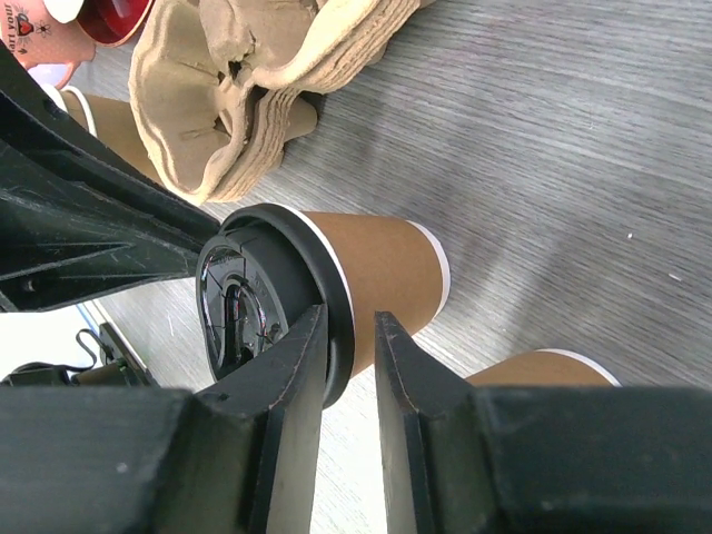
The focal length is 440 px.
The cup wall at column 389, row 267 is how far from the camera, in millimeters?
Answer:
~183 mm
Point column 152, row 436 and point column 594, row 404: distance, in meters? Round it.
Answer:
~0.03 m
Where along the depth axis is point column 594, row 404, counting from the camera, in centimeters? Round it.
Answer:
~3 cm
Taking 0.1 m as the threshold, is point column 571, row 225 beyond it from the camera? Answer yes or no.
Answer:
yes
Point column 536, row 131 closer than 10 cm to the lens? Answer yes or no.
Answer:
no
